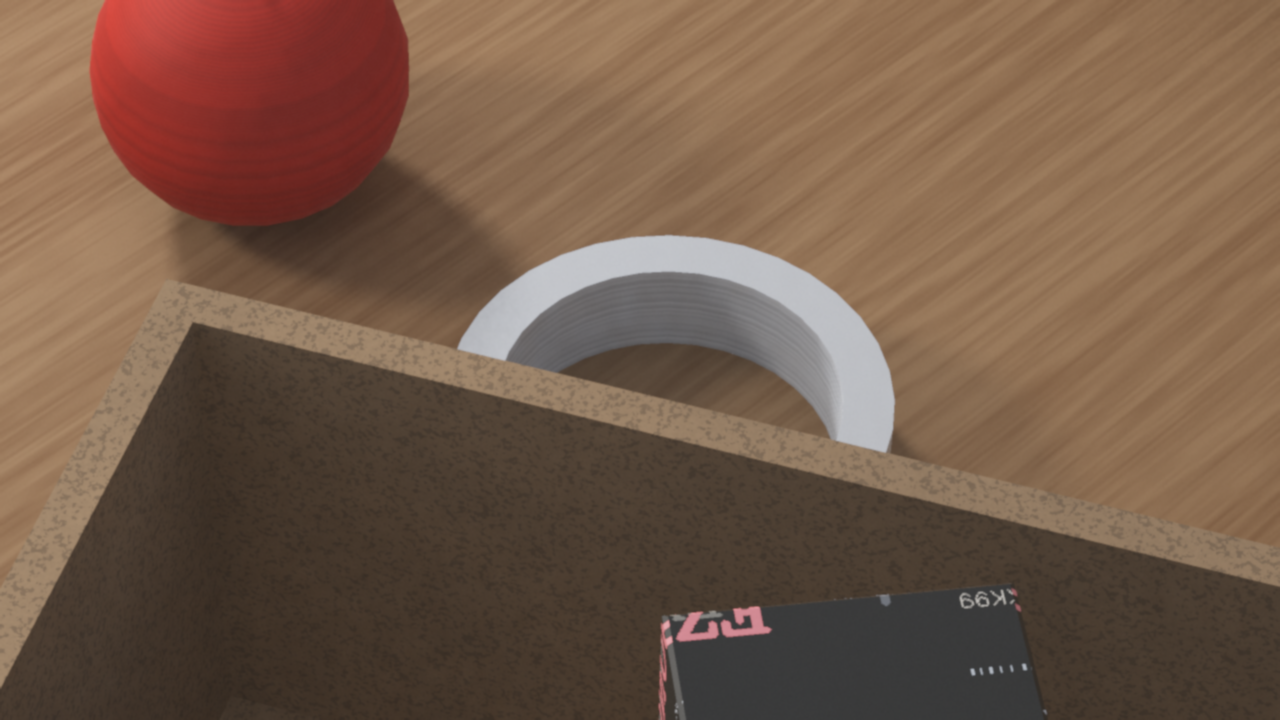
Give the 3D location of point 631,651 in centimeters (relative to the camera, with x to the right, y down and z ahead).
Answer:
(-0.2, 5.8, 78.0)

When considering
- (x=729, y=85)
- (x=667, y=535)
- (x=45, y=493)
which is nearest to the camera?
(x=667, y=535)

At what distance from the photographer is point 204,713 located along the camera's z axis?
81.7cm

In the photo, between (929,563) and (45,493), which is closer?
(929,563)

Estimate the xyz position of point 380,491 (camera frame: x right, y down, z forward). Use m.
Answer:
(-0.050, 0.026, 0.767)

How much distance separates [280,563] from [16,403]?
0.123 metres

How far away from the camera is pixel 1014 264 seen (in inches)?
36.43

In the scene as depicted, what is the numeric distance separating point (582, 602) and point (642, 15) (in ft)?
0.809

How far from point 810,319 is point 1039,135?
105 mm

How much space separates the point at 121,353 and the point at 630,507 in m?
0.196

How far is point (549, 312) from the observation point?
0.883 meters

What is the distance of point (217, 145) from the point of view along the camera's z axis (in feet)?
2.905

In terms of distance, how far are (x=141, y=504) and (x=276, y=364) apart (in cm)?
3.7

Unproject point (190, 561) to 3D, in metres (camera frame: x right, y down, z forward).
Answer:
(-0.089, 0.040, 0.782)

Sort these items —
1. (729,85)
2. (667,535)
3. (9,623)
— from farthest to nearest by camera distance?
(729,85) → (667,535) → (9,623)

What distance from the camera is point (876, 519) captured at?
72.8cm

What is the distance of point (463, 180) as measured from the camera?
0.941 m

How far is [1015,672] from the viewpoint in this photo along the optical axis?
59.2 centimetres

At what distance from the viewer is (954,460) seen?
88.5 centimetres

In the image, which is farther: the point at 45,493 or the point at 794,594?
the point at 45,493

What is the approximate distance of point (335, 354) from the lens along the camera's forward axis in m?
0.742

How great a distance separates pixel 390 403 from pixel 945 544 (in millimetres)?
108
